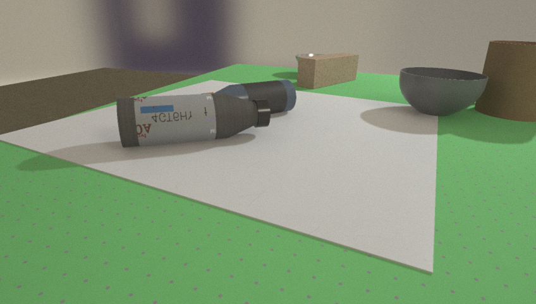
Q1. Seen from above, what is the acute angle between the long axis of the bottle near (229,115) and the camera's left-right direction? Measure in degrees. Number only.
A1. 19

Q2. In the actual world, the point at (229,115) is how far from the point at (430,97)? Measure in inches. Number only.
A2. 10.6

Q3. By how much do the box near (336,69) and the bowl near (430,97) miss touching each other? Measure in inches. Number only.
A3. 6.2

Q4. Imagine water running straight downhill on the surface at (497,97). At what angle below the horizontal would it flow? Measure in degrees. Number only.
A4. 88

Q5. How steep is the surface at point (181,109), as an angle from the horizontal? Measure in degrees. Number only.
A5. 51

